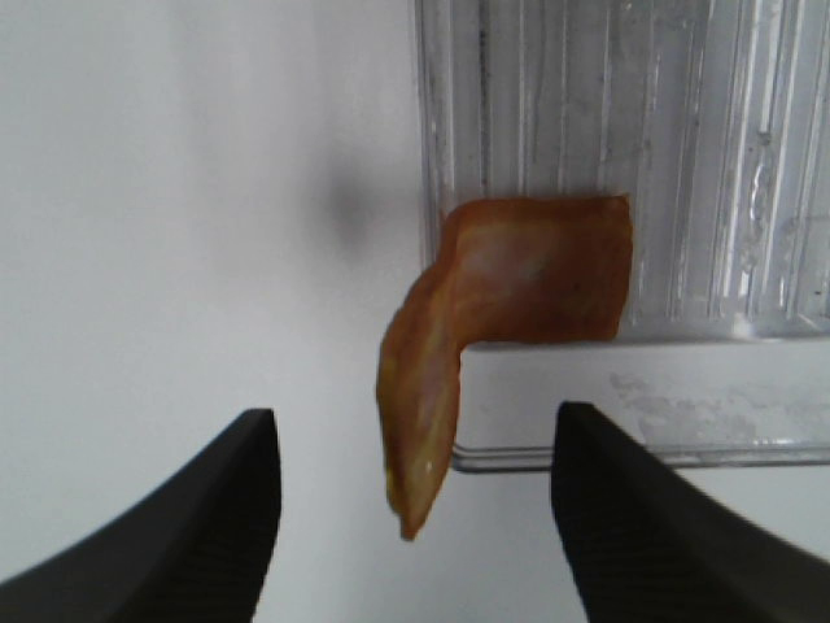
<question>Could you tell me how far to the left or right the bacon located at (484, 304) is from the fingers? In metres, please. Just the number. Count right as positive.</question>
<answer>+0.022</answer>
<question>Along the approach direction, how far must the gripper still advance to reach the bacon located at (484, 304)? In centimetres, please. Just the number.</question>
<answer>6.9</answer>
